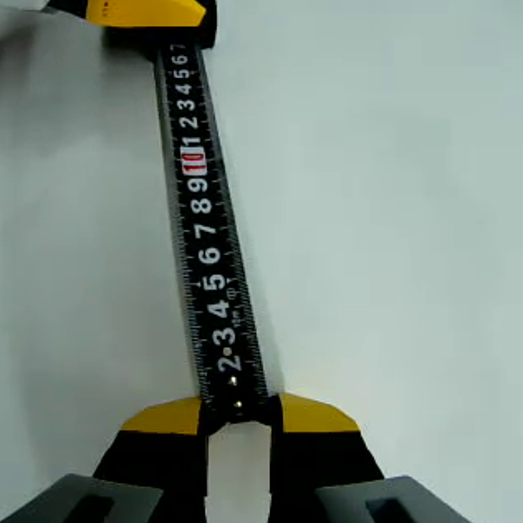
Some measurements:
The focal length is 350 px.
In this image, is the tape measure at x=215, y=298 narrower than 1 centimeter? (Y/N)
N
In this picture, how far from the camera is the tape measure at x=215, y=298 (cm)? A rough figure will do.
Roughly 11 centimeters.
